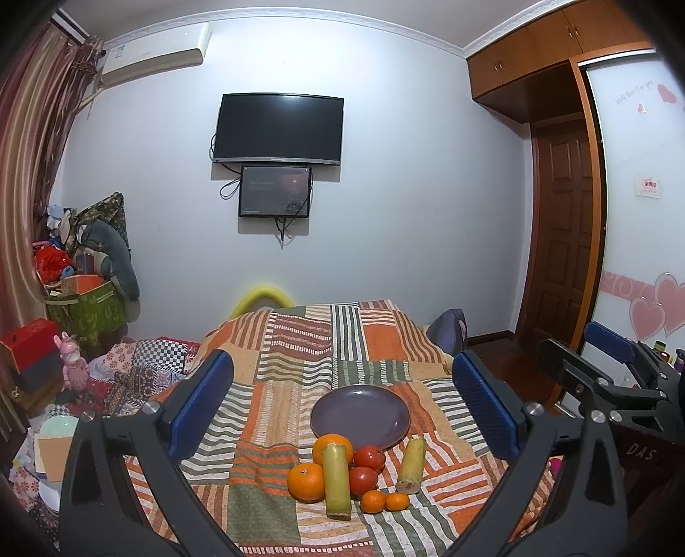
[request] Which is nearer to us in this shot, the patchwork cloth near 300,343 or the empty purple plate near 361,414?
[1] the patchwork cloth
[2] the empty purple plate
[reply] 2
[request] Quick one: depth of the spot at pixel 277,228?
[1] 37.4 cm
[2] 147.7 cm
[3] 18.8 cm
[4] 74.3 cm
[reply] 2
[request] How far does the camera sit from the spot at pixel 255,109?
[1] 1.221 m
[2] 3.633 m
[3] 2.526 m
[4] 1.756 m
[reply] 1
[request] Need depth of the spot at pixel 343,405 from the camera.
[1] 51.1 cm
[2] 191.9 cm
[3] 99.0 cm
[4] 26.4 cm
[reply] 1
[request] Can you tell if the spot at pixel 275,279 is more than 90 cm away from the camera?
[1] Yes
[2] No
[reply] 1
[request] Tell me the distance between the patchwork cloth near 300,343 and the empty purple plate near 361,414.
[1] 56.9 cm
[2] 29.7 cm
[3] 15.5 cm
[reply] 2
